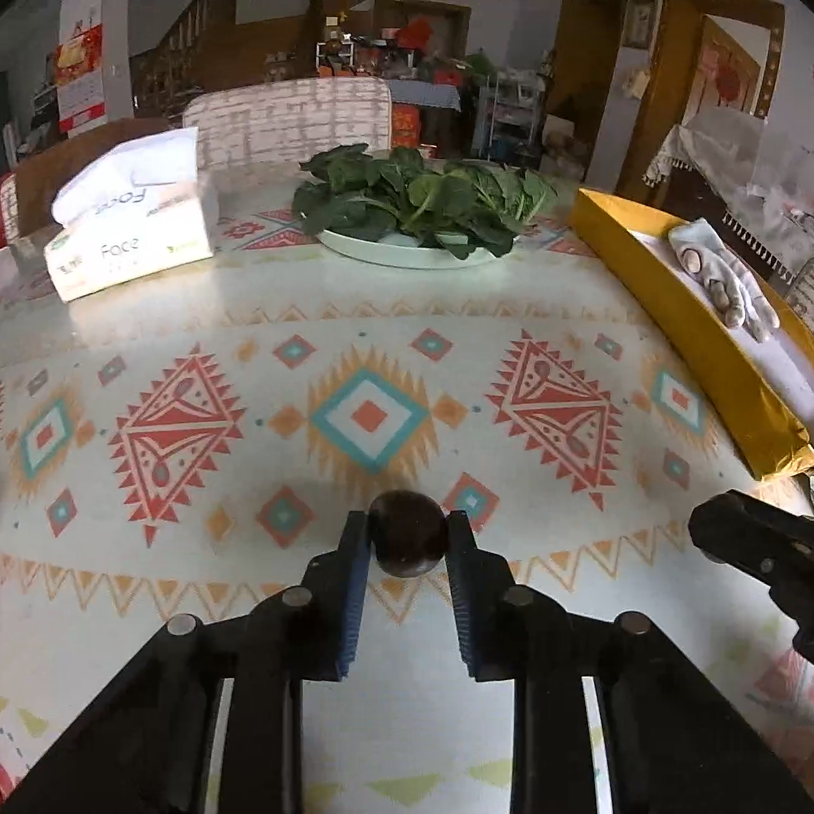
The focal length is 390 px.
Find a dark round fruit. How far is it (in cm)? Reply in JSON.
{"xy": [407, 540], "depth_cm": 11.4}
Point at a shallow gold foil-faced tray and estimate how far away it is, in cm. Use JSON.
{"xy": [659, 288], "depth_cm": 22.9}
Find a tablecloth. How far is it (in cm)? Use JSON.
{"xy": [171, 350], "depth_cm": 18.4}
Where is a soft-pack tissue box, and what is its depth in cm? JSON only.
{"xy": [134, 219], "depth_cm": 19.1}
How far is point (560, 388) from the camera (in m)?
0.19
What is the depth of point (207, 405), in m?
0.16
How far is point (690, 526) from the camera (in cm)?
11.5
